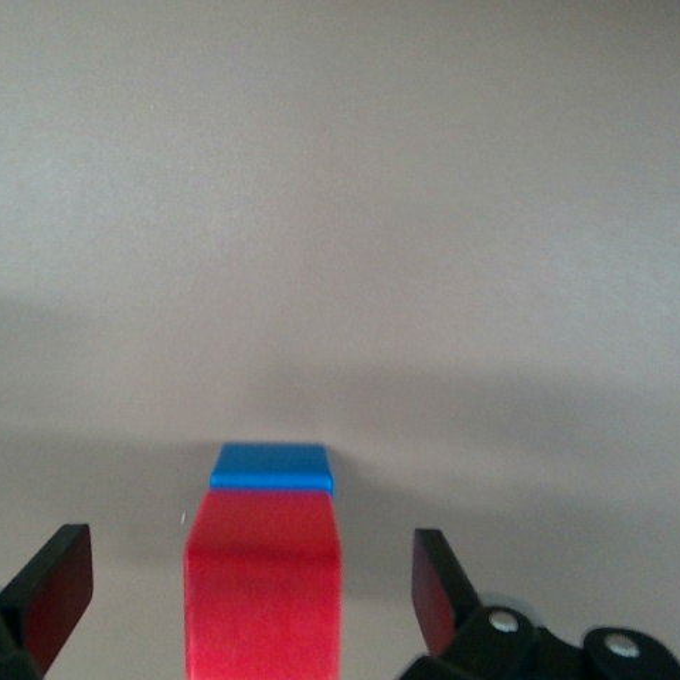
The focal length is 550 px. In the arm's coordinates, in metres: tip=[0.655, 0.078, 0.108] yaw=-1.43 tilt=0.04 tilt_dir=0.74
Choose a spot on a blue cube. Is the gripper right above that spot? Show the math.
Blue cube: pixel (272, 468)
Spot straight below the gripper: (269, 479)
Gap right in the picture ≈ 0.001 m
Gap up in the picture ≈ 0.001 m
Picture right, in the arm's axes = (cos(yaw), sin(yaw)) = (cos(-1.43), sin(-1.43)) = (0.140, -0.990)
Picture up, in the arm's axes = (-sin(yaw), cos(yaw)) = (0.990, 0.140)
Move = gap right × picture right + gap up × picture up = 0.001 × (0.140, -0.990) + 0.001 × (0.990, 0.140) = (0.001, -0.001) m
Goal = tip + move = (0.655, 0.078) + (0.001, -0.001) = (0.656, 0.077) m
Distance to move = √(0.001² + (-0.001)²) = 0.001 m
Lined up (within 0.02 m)? 0.001 < 0.02, so yes
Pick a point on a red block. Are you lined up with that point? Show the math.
Red block: pixel (264, 597)
Spot straight below the gripper: (269, 479)
Gap right in the picture ≈ 0.002 m
Gap up in the picture ≈ -0.020 m
Picture right, in the arm's axes = (cos(yaw), sin(yaw)) = (cos(-1.43), sin(-1.43)) = (0.140, -0.990)
Picture up, in the arm's axes = (-sin(yaw), cos(yaw)) = (0.990, 0.140)
Move = gap right × picture right + gap up × picture up = 0.002 × (0.140, -0.990) + (-0.020) × (0.990, 0.140) = (-0.020, -0.005) m
Goal = tip + move = (0.655, 0.078) + (-0.020, -0.005) = (0.635, 0.073) m
Distance to move = √((-0.020)² + (-0.005)²) = 0.021 m
Lined up (within 0.02 m)? 0.021 ≥ 0.02, so no
